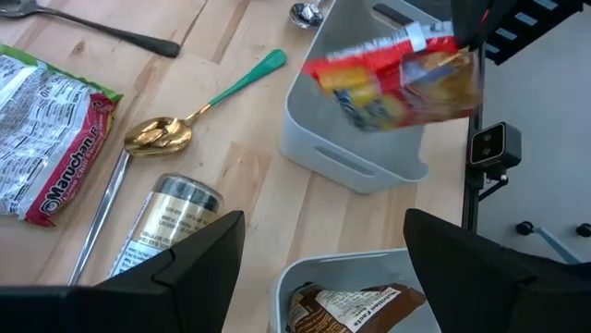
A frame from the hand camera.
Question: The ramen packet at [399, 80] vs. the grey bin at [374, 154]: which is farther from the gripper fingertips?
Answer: the grey bin

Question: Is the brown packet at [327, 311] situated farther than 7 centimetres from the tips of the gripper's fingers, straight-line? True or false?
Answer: true

